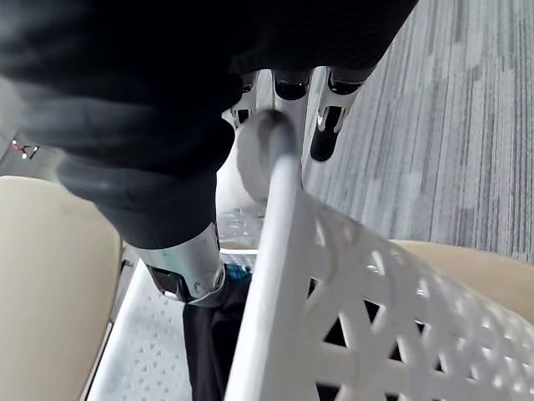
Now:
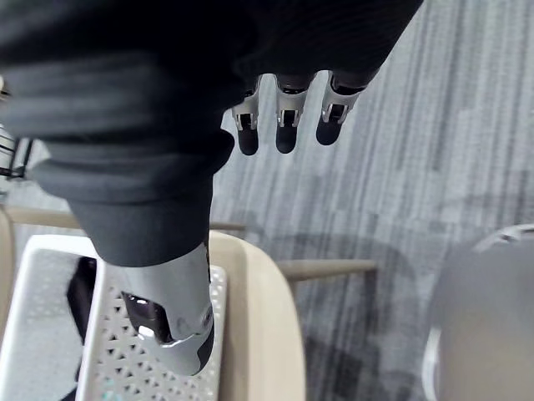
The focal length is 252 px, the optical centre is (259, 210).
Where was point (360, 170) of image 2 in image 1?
[510, 167]
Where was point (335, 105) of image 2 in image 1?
on the gripper
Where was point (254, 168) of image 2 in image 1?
[346, 187]
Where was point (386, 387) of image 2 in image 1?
out of view
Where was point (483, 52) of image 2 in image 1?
out of view
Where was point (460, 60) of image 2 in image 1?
out of view
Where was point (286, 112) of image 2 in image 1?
moved
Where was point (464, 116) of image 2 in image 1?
out of view
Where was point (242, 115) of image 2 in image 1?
on the gripper
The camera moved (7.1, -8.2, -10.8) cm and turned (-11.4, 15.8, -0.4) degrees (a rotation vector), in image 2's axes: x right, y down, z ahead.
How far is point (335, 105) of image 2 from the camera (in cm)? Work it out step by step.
In image 1: it moves with the camera, so can't triangulate
Estimated depth ~ 14.8 cm
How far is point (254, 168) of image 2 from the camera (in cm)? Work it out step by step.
In image 1: (346, 187)
Lens distortion: small
Corrected for the turn = (346, 187) rotated by (11.4, -15.8, 0.4) degrees = (275, 138)
Shift in y = 138 - 168 = -30 px
Pixels from centre = 138 - 210 = -72 px
Depth = (focal length * move down - pixels from centre * move ahead) / shift = (252 * (-8.2) - (-72) * (-10.8)) / (-30) = (-2066.4 - 777.6) / (-30) = -2844 / (-30) = 94.8 cm
